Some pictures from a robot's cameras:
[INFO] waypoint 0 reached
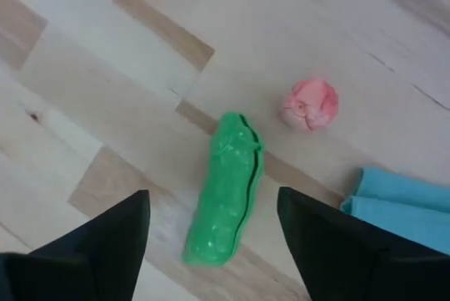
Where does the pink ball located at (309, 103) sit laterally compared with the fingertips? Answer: 5.2 centimetres right
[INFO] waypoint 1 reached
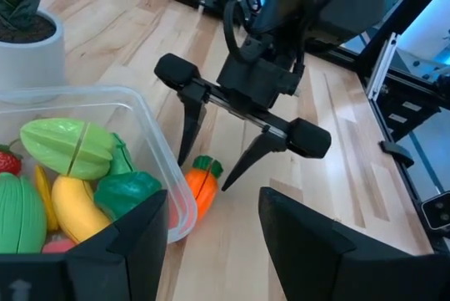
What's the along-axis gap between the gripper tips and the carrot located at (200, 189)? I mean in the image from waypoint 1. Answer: Approx. 14.0 centimetres
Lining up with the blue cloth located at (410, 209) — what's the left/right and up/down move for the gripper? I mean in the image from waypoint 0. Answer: 10.7 centimetres right, 2.0 centimetres down
